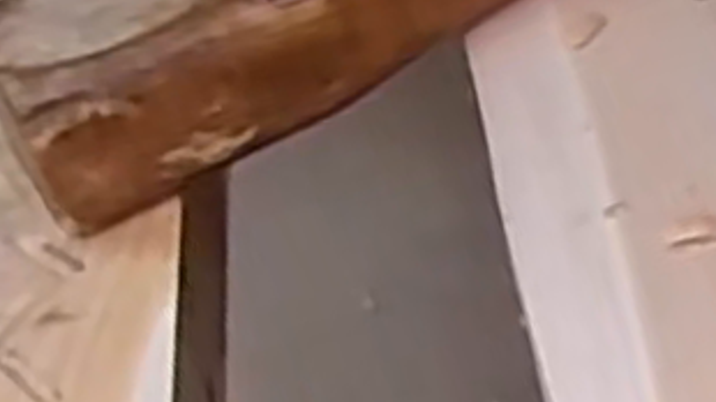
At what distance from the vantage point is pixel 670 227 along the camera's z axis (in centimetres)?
38.2

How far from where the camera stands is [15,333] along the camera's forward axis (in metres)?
0.399

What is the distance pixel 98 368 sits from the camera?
383mm

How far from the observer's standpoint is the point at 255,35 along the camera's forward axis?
1.349ft

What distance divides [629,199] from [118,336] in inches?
5.26

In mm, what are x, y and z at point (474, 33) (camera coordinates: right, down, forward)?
(35, -50, 457)

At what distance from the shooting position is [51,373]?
387mm

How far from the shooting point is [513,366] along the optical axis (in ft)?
3.698

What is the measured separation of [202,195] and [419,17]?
0.079m

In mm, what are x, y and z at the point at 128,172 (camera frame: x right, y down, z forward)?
(-60, -8, 414)

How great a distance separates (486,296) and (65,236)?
0.750 meters

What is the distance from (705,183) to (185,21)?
145mm

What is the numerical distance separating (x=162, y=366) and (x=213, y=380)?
5.6 centimetres

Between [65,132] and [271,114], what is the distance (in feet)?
0.191

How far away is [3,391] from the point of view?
386 mm

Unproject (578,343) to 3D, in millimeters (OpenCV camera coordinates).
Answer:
(52, 34, 362)

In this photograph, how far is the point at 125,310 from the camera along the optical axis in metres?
0.396

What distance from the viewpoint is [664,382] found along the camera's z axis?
0.349m
